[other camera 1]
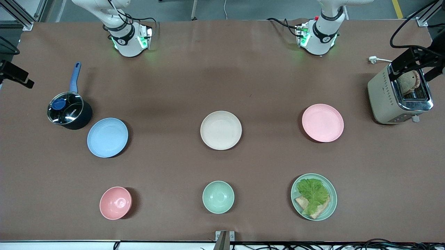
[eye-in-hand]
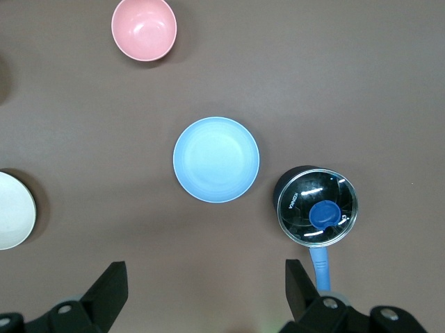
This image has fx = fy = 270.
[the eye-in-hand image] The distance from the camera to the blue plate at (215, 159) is 64.1 cm.
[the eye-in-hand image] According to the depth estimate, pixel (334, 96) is 61.8 cm from the camera.
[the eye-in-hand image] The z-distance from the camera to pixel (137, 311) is 69.1 cm.
